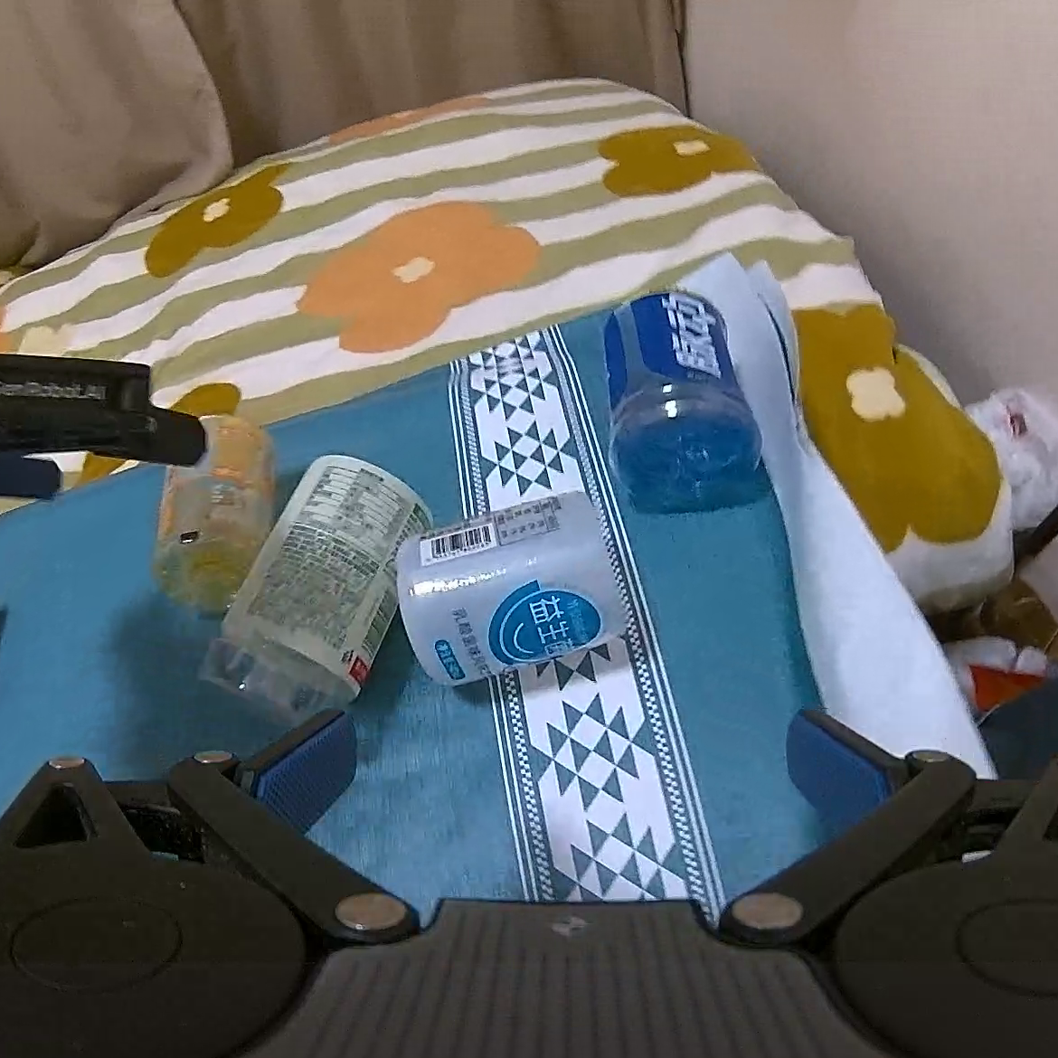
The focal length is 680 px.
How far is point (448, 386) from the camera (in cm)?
36.1
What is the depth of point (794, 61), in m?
0.75
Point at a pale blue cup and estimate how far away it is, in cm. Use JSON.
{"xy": [506, 589], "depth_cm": 22.6}
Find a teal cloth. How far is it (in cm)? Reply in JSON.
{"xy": [691, 580], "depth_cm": 28.2}
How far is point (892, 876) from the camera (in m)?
0.06
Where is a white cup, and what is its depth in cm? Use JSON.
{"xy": [316, 584], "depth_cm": 23.5}
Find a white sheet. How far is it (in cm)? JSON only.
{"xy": [845, 562], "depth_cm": 22.1}
